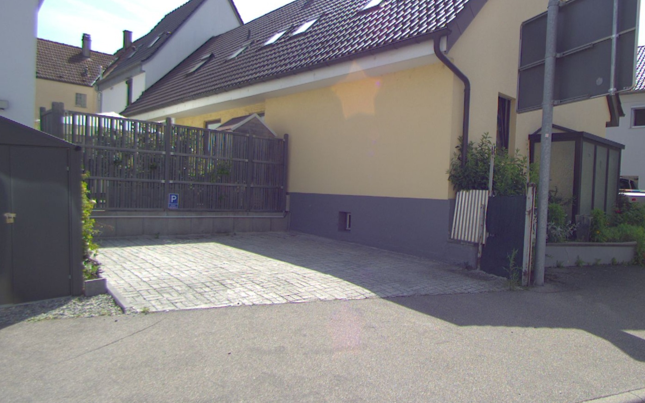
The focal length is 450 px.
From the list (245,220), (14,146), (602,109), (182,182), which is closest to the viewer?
(14,146)

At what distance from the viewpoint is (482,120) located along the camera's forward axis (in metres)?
8.69

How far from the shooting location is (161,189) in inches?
396

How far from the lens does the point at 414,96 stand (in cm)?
860

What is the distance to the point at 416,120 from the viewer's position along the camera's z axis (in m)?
8.53

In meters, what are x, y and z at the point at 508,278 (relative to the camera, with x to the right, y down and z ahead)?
(2.80, 1.12, 6.60)

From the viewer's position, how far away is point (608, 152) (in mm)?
10229

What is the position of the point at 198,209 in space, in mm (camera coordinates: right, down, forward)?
(-2756, 177, 10572)

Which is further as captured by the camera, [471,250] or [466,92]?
[466,92]

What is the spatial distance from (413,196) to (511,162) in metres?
1.92

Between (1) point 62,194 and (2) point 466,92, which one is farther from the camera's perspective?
(2) point 466,92

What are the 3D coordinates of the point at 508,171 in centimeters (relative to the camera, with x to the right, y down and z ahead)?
(329, -51, 779)

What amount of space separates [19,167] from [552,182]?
9.01 metres

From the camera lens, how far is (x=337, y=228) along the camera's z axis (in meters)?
10.3

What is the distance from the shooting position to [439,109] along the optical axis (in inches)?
320

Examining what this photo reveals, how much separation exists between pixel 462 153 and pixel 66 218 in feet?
20.0

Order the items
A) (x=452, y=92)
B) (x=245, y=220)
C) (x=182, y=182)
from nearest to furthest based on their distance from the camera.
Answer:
(x=452, y=92)
(x=182, y=182)
(x=245, y=220)

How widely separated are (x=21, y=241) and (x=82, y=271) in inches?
28.6

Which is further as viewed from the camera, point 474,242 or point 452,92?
point 452,92

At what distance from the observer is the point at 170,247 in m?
8.27

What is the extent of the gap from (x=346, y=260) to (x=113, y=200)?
5033mm

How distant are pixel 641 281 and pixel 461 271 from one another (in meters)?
2.90

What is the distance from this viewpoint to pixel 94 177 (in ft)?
30.7
